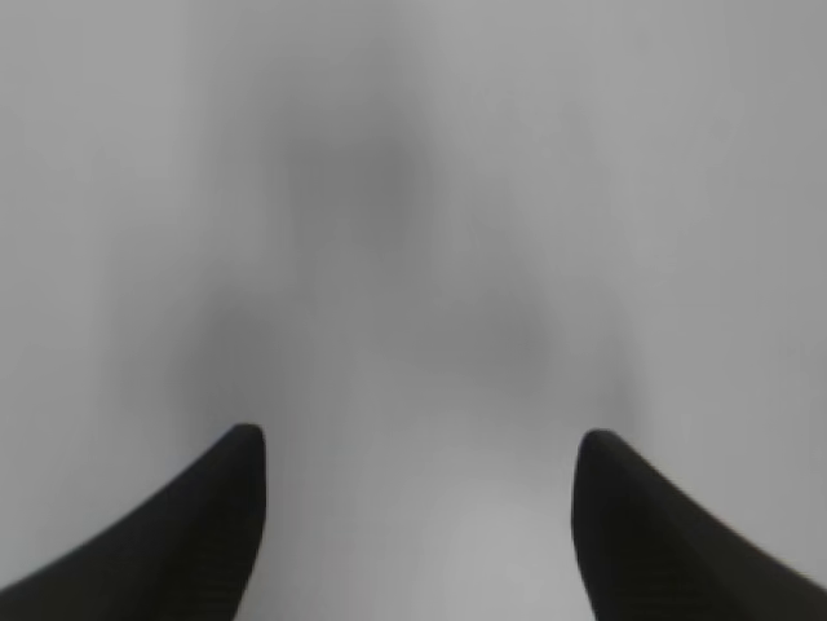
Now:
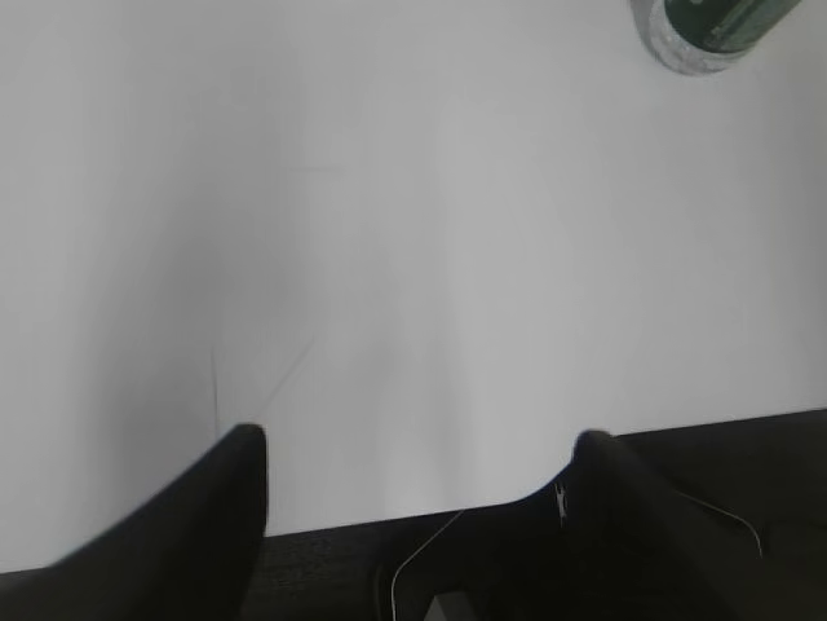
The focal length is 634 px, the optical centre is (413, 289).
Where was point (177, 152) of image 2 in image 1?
out of view
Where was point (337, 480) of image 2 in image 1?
out of view
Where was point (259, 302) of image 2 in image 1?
out of view
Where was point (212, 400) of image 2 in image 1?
out of view
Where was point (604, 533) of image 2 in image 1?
on the gripper
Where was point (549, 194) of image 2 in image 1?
out of view
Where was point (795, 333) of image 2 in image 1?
out of view
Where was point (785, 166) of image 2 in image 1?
out of view
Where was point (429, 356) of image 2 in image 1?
out of view
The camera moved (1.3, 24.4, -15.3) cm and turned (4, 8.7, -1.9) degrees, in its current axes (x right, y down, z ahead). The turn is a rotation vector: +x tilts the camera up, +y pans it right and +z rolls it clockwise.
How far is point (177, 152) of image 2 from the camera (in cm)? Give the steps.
Match in image 1: out of view, so can't triangulate
Depth ≈ 32.1 cm
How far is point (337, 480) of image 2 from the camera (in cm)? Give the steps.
Match in image 1: out of view, so can't triangulate
Depth ≈ 29.2 cm
